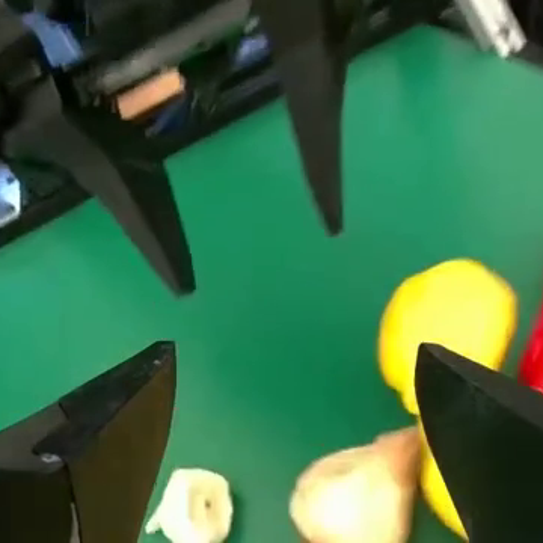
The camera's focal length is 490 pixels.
To be level with the garlic bulb at 350,506, the gripper must still advance 3.1cm.
For pointing at the garlic bulb at 350,506, the required shift in the wrist image is down.
Measured sideways from the fingers, the position of the garlic bulb at 350,506 is 2.1cm to the right.
